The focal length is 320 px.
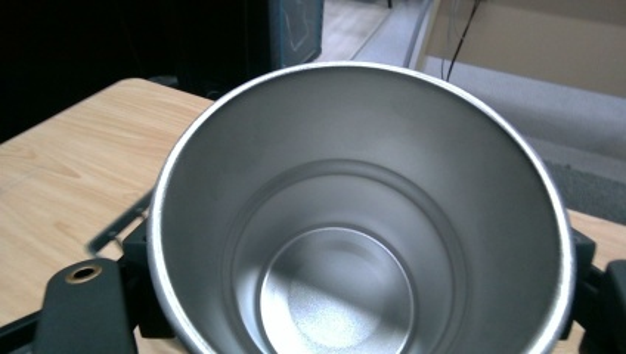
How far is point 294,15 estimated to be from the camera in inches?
59.68

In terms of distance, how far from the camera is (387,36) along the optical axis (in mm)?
2345

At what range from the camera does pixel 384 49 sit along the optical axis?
7.139 ft

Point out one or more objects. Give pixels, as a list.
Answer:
- steel cup (360, 214)

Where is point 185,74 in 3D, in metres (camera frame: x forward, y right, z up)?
(1.406, -0.559, 0.450)

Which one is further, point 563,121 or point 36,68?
point 563,121

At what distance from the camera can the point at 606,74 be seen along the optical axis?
47.60 inches

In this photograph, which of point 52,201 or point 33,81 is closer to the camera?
point 52,201

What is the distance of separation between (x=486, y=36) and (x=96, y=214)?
1.45 metres

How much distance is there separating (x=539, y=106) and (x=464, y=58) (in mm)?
775

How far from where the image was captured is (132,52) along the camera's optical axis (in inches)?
45.72

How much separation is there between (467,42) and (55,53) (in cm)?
144.8

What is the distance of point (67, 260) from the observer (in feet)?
0.92

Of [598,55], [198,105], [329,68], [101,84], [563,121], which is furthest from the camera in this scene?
[563,121]

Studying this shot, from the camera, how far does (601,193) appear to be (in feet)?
4.33

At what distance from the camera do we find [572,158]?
1482mm

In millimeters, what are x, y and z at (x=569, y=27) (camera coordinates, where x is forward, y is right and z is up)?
(1154, 929, 542)

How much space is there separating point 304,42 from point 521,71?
3.445 feet
